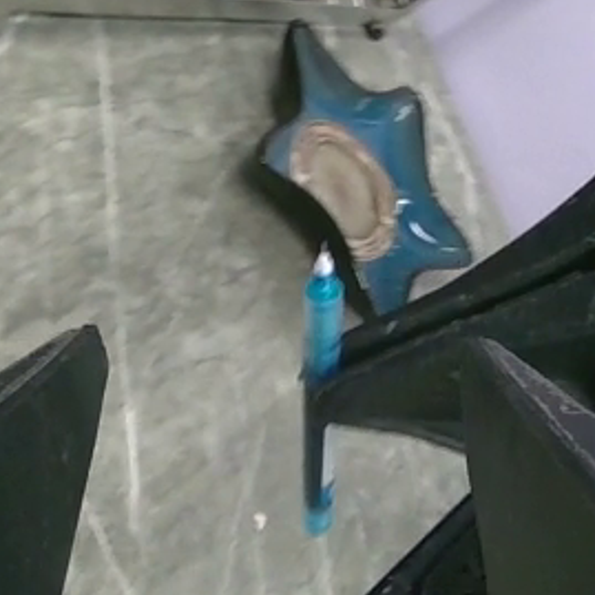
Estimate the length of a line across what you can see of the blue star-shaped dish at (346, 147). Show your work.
Real span ≈ 18.5 cm
Edge pixels: (288, 34), (415, 274)
Span in the image = √((415 − 288)² + (274 − 34)²) = 272 px
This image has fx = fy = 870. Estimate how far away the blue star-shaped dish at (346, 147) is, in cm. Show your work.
Distance = focal length × real span / span in the image = 870 × 18.5 / 272 = 59.2 cm
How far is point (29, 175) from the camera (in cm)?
42.9
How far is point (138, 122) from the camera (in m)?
0.496
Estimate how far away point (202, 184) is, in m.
0.519
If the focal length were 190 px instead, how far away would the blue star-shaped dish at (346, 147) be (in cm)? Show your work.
Distance = focal length × real span / span in the image = 190 × 18.5 / 272 = 12.9 cm
